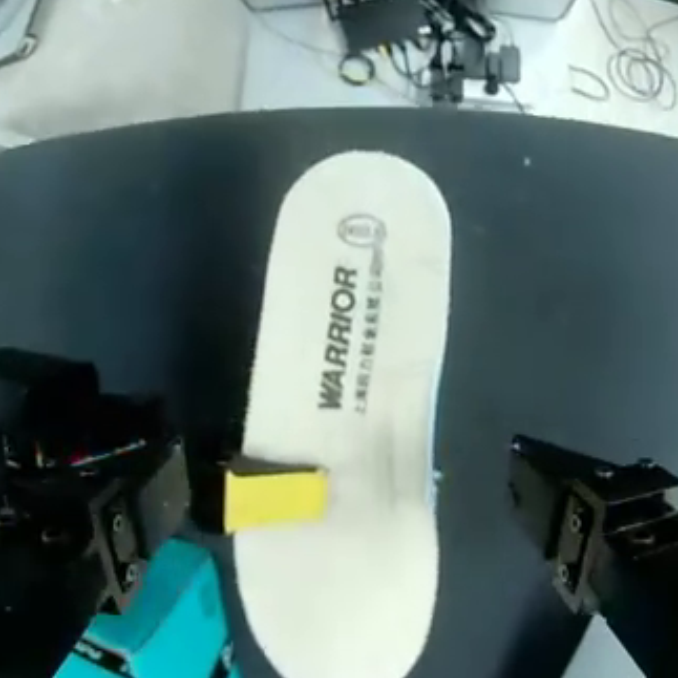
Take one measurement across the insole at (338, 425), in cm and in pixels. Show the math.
Real size: about 6.8 cm
Edge pixels: (247, 422), (433, 429)
Size in the image = sqrt((433 - 247)^2 + (429 - 422)^2) = 186 px
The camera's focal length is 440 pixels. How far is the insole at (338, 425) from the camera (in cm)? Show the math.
Depth = focal length * real size / size in the image = 440 * 6.8 / 186 = 16.1 cm
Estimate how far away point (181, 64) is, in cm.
108.5
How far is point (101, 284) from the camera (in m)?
0.352
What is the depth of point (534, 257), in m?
0.305
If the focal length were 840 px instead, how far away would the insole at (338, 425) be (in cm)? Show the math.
Depth = focal length * real size / size in the image = 840 * 6.8 / 186 = 30.7 cm
